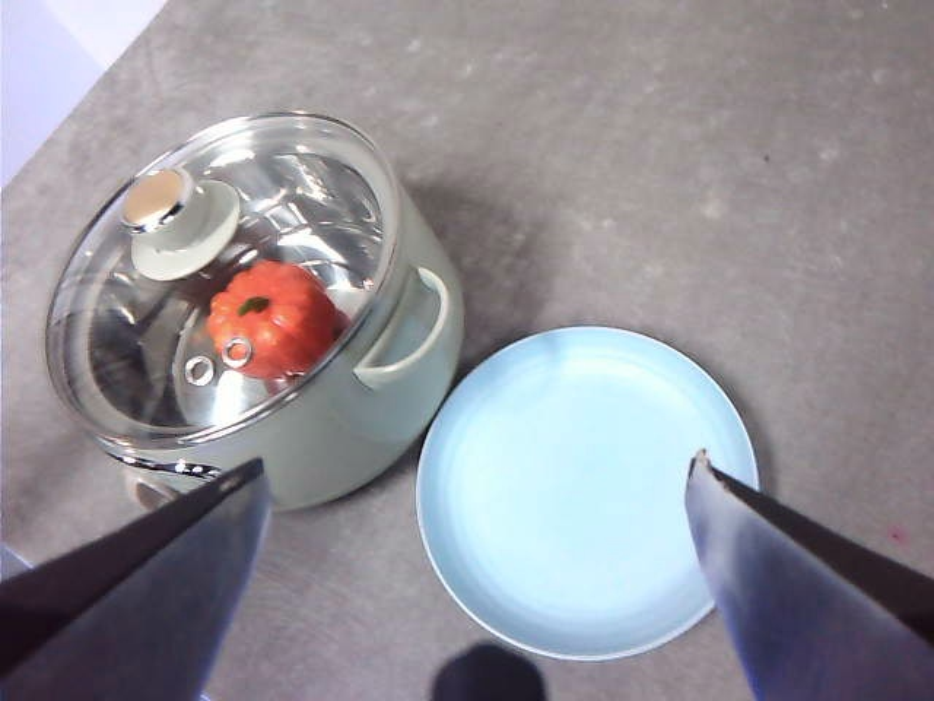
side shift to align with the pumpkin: 5.0 inches left.
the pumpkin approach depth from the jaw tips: 10.7 inches.
